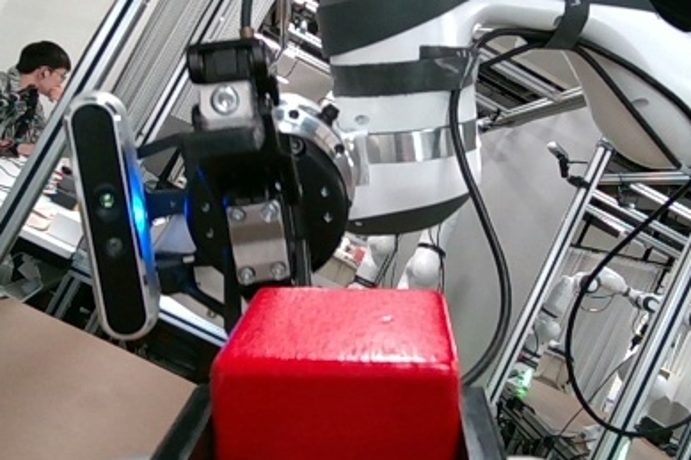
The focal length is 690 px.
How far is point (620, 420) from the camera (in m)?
1.436
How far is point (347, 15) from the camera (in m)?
0.451
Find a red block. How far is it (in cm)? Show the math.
Pixel: (334, 384)
Endpoints: (215, 434), (459, 434)
Span in pixels = 459 − 215 = 244 px
Physical span ≈ 4.9 cm
Depth = focal length × physical span ÷ span in pixels = 690 × 4.9 ÷ 244 = 13.9 cm
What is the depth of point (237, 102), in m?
0.290
